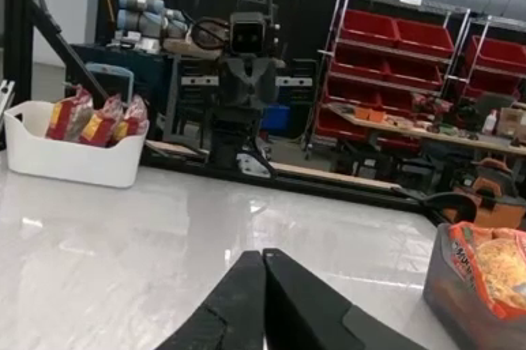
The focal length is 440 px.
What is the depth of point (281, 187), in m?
0.756
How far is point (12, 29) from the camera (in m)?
0.680
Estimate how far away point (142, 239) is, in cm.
49.8
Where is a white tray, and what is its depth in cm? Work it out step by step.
Position in the image: (45, 157)
Opposite edges: (5, 133), (140, 154)
Apparent size = sqrt((140 - 5)^2 + (154 - 133)^2) = 137 px
Actual size: about 18.3 cm
Distance = focal length * actual size / apparent size = 440 * 18.3 / 137 = 58.8 cm
